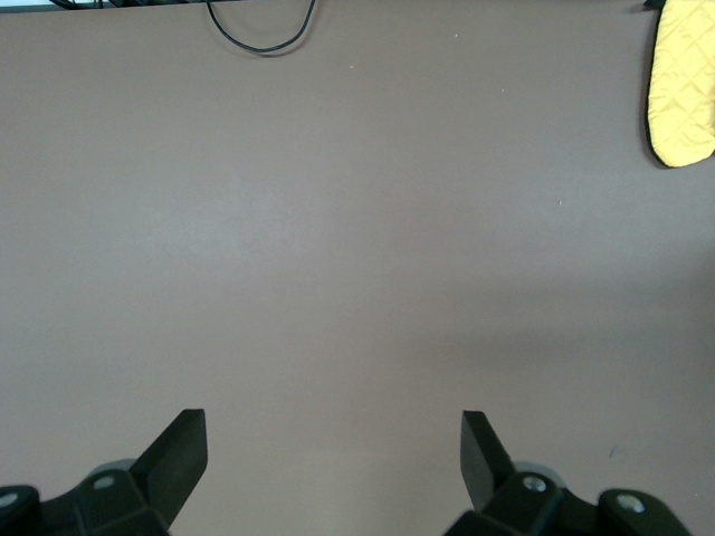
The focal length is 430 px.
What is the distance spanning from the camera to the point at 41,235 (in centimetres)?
63.1

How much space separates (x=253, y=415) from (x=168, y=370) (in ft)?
0.469

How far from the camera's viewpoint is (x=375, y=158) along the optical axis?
2.032 feet

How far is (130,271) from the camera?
24.88 inches

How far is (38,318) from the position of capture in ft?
2.090

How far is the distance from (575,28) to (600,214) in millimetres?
266

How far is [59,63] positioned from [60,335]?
1.300 feet

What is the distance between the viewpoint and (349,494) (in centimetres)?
64.4

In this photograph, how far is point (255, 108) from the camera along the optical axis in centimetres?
61.8

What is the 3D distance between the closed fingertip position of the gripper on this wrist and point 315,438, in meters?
0.513

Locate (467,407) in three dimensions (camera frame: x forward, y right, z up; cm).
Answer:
(63.5, 15.7, -19.7)

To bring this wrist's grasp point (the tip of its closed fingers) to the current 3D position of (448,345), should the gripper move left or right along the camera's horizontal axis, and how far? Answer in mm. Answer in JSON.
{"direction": "right", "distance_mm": 138}

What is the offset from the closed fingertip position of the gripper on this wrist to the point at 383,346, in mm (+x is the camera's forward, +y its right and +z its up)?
(467, 43, -45)

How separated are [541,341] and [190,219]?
540 mm

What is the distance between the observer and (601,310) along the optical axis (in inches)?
24.65

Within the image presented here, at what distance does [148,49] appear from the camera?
0.616 metres

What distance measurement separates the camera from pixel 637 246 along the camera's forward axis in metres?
0.621

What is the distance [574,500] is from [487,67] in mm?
627

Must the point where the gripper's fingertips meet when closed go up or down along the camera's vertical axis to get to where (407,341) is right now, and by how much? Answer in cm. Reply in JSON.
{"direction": "down", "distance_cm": 3.7}

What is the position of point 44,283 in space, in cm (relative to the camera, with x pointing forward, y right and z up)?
(63.4, -46.9, -1.5)

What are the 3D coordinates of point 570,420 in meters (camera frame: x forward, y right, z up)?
(0.635, 0.309, -0.218)

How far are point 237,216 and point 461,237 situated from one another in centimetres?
32.5
